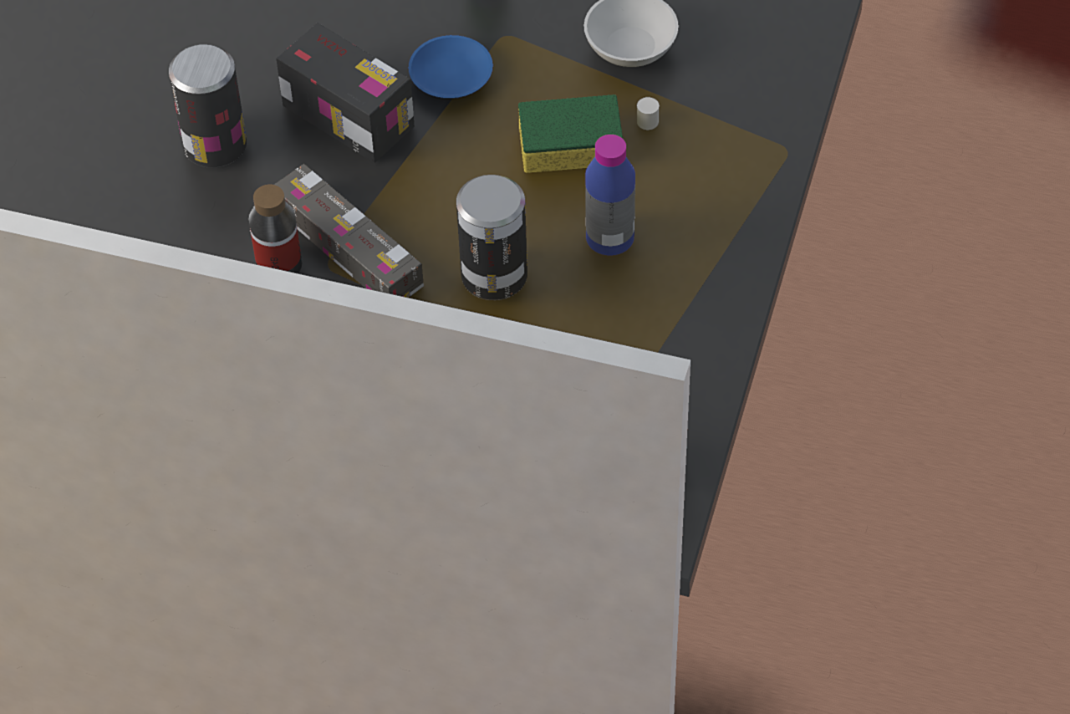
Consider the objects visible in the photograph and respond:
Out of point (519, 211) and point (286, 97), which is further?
point (286, 97)

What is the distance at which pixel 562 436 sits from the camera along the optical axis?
83.51 inches

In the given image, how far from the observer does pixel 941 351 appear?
3.605 meters

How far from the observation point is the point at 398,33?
9.401 feet

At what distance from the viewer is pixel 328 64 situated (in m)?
2.739

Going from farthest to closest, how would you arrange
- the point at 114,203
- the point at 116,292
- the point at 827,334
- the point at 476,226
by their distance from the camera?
the point at 827,334 → the point at 114,203 → the point at 476,226 → the point at 116,292

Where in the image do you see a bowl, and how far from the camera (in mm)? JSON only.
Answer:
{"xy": [631, 30], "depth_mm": 2856}

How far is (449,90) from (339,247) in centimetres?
25.5

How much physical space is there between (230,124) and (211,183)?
0.231 feet

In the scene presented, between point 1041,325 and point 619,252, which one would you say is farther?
point 1041,325

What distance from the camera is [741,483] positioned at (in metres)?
3.486

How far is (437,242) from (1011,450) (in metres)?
1.113

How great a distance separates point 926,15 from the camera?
13.017 ft

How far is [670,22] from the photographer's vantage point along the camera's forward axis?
2.833m

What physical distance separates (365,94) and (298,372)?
62.5cm

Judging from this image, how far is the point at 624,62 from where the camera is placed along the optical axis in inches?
110.05

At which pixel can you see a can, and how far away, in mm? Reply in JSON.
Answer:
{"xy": [492, 237], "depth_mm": 2565}

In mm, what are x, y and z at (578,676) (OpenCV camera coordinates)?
(40, 289, 2425)

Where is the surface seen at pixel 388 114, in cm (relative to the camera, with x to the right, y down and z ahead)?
(-14.9, -24.6, 272.8)
